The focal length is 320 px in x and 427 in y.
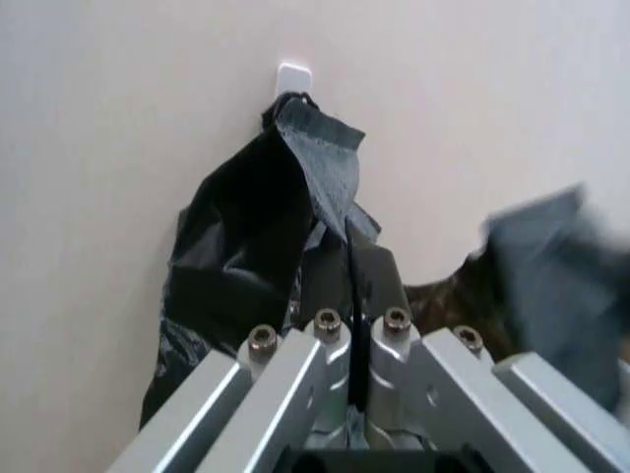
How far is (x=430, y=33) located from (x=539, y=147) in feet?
1.494

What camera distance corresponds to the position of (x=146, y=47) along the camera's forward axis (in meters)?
0.341

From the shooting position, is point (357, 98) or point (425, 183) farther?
point (425, 183)

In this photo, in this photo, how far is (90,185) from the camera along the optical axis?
0.357 meters

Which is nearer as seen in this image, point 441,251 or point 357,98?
point 357,98

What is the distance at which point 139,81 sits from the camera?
348 millimetres

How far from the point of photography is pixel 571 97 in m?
0.766

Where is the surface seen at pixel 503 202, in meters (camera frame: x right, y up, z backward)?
(0.458, 0.069, -0.773)

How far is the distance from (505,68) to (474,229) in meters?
0.266

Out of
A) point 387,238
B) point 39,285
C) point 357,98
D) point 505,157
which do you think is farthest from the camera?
point 505,157

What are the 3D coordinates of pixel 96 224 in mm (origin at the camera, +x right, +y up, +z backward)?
(-259, 14, -374)

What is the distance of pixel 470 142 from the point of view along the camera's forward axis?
2.121 ft

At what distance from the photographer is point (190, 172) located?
0.406 m

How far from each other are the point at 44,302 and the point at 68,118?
0.169 metres

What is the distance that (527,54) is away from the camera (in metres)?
0.643

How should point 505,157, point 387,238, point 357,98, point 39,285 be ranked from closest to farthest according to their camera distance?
1. point 39,285
2. point 357,98
3. point 387,238
4. point 505,157

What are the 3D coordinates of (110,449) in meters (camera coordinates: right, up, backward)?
(-0.311, -0.239, -0.479)

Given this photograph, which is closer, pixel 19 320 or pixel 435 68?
pixel 19 320

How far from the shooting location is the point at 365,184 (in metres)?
0.550

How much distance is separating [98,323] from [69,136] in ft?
0.599

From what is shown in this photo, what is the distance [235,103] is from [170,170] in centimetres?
10.3

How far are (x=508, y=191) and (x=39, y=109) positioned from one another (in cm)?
87.6

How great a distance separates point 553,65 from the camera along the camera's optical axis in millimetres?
697
